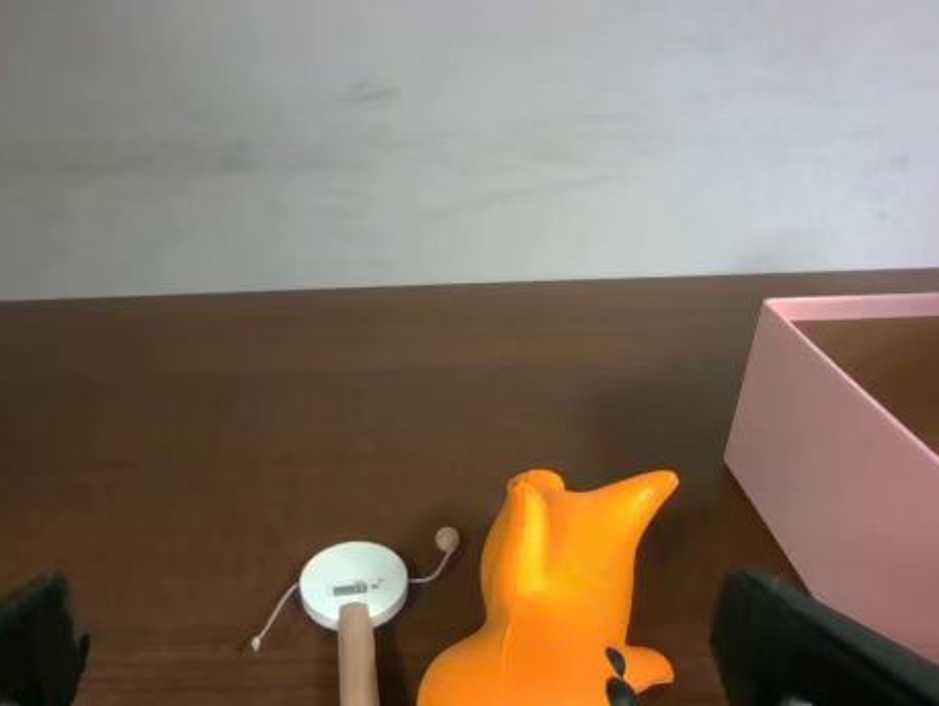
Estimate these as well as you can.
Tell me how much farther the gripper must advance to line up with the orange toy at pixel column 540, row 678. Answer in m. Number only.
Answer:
0.073
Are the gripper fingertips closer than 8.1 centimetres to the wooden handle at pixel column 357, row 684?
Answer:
no
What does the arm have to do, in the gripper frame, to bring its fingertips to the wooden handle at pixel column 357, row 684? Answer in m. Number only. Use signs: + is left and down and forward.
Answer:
[0.017, 0.148, 0.105]
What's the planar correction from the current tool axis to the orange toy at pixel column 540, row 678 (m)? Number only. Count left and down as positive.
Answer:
[-0.043, 0.104]
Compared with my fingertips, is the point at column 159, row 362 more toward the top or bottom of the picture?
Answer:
top
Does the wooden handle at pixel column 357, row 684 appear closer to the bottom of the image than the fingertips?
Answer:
yes
